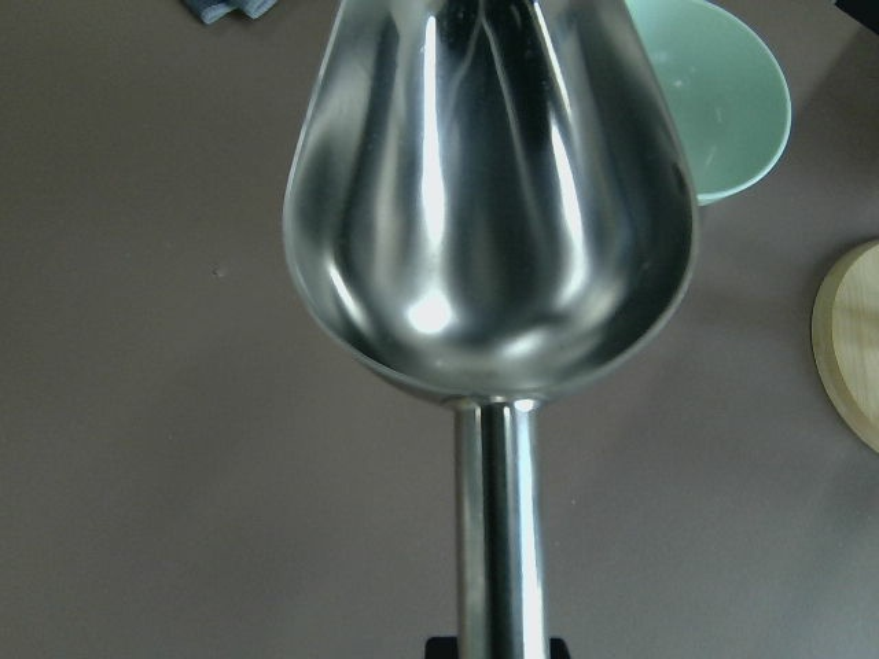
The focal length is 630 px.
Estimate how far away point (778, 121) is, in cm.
36.6
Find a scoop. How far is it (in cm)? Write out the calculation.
Location: (489, 205)
Opposite edges: (326, 329), (655, 329)
Size in the image = 655 - 326 = 329 px
Real size ~ 6.3 cm
Depth = focal length * real size / size in the image = 630 * 6.3 / 329 = 12.1 cm
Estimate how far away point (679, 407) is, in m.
0.380
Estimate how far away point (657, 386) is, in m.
0.382
